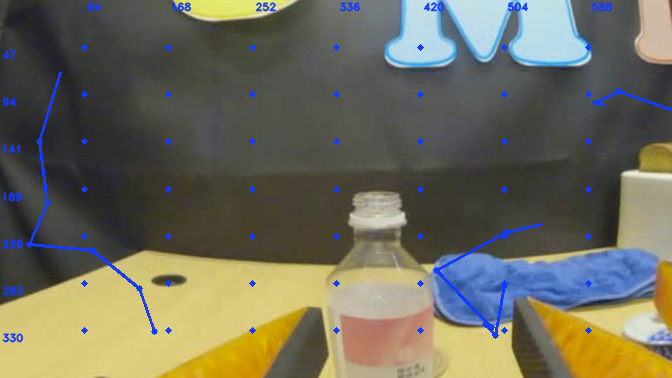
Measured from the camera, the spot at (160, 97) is 696 mm away.
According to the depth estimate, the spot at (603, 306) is 412 mm from the camera.
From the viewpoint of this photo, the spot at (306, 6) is 628 mm away.
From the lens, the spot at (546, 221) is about 607 mm away.
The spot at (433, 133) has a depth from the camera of 621 mm.
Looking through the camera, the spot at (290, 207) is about 674 mm away.
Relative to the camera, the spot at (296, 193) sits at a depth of 668 mm.
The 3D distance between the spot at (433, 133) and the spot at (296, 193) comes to 248 mm.
